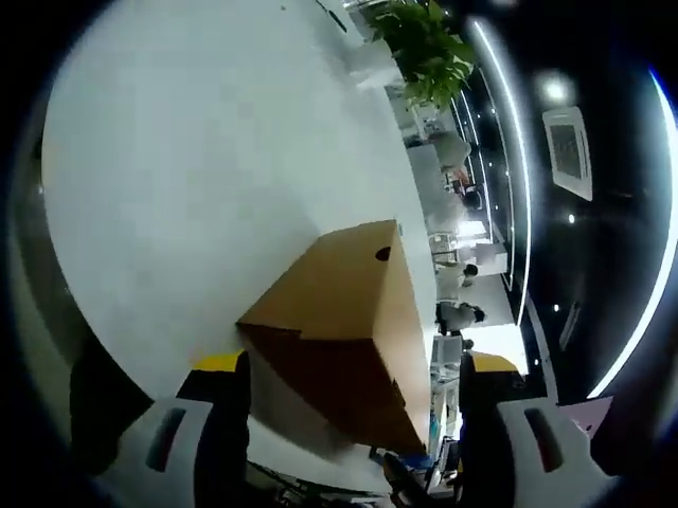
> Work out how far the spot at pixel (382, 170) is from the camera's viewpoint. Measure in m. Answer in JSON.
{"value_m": 0.554}
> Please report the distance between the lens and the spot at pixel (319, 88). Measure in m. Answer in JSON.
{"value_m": 0.302}
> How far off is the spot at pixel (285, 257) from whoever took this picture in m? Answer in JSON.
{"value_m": 0.208}
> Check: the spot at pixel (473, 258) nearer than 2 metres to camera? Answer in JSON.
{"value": false}
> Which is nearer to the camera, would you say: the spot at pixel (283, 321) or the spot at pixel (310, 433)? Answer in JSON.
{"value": "spot at pixel (283, 321)"}
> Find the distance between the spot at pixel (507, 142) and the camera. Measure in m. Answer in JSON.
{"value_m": 3.469}
